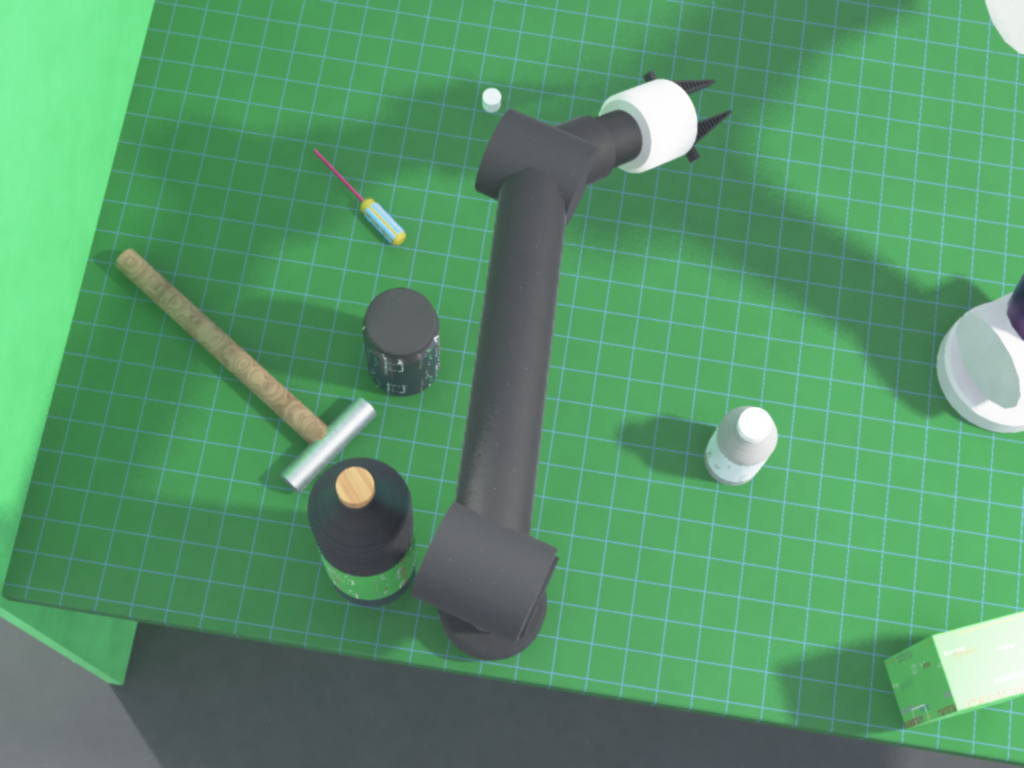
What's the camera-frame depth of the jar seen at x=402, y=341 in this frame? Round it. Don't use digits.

One hundred forty-nine centimetres

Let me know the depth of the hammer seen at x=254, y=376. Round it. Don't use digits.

One hundred fifty-eight centimetres

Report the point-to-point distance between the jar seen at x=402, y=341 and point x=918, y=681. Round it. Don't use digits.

Fifty-seven centimetres

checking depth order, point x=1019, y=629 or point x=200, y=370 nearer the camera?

Point x=1019, y=629

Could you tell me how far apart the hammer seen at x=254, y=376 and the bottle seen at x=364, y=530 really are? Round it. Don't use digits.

Thirty-four centimetres

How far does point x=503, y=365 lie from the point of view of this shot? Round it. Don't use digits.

One hundred twenty-six centimetres

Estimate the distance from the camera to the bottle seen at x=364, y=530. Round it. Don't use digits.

One hundred thirty centimetres

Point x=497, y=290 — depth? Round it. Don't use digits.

One hundred thirty-one centimetres

